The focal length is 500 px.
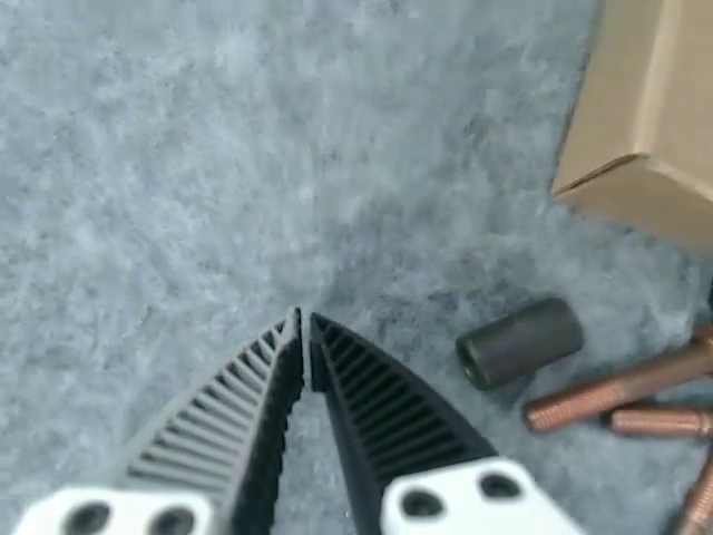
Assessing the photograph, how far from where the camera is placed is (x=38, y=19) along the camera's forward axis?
0.523ft

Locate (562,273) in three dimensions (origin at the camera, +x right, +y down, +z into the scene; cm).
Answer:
(6.6, 0.1, 16.2)

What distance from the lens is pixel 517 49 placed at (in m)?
0.172

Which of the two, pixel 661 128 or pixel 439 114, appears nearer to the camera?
pixel 661 128

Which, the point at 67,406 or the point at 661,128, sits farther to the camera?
the point at 67,406

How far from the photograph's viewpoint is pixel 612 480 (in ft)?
0.509

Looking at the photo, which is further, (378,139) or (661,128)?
(378,139)

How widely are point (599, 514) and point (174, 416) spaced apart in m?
0.134

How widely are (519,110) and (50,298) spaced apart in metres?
0.158

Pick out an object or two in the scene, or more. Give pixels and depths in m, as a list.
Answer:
- spare sleeve [520, 340]: 0.143 m

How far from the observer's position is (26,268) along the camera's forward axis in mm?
148

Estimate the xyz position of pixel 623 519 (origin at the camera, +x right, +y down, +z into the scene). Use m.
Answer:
(0.082, 0.077, 0.154)

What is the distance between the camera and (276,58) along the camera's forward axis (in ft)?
0.538

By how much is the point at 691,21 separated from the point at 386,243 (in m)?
0.099

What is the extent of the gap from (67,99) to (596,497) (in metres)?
0.204

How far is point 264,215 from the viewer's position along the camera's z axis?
0.156 m

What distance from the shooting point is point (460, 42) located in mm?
171

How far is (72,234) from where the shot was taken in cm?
15.1
